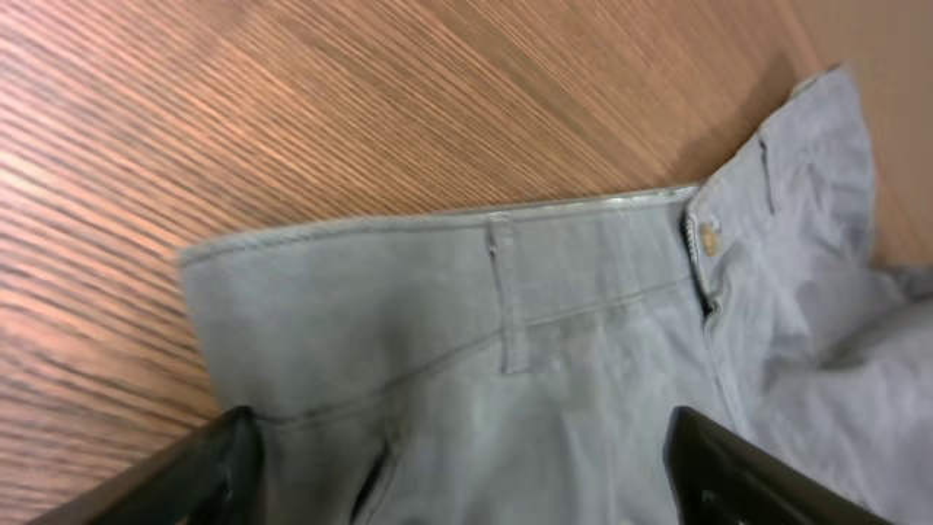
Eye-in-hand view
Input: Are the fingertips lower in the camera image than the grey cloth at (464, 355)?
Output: Yes.
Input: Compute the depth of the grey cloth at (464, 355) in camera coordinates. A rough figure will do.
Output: 14 cm.
